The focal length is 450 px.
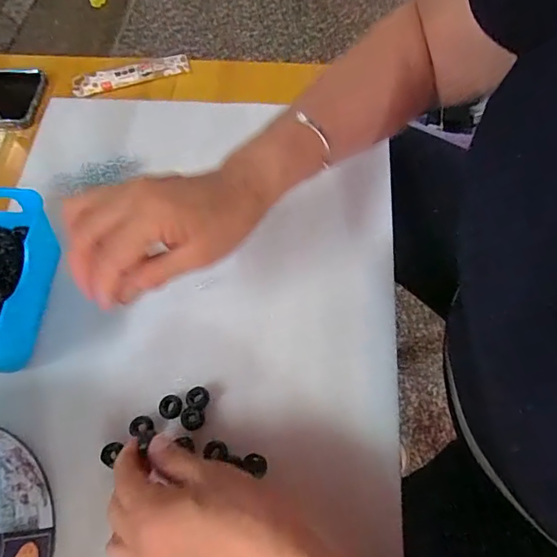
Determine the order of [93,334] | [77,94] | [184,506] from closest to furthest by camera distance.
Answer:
[184,506] → [93,334] → [77,94]

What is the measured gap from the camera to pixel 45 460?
35.3cm

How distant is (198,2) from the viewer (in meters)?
1.31

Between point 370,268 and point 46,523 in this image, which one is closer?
point 46,523

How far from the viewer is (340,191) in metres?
0.40

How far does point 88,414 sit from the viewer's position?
0.36 metres

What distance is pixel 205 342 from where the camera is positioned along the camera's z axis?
377 millimetres

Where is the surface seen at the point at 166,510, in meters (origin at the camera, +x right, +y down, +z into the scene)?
(-0.063, 0.130, 0.253)

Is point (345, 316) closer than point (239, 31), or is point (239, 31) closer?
point (345, 316)

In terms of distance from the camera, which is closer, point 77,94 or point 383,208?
point 383,208

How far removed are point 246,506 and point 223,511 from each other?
0.01 m

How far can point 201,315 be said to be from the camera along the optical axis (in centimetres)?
38.4

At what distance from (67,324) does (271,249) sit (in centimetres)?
19.5

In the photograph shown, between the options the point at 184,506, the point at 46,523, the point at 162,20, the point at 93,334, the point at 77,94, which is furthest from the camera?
the point at 162,20

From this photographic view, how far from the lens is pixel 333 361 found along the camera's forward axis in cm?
37.8

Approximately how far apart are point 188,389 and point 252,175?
176 mm

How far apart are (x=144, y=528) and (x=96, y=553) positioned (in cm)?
10.3

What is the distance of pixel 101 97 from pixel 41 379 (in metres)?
0.32

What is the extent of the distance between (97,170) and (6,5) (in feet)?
4.29

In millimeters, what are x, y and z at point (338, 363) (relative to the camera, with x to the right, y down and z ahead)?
(50, 71, 377)

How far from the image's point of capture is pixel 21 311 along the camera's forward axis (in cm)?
34.9

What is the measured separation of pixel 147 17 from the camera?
1267mm

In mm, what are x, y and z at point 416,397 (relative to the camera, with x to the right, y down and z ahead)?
(262, 225, 857)
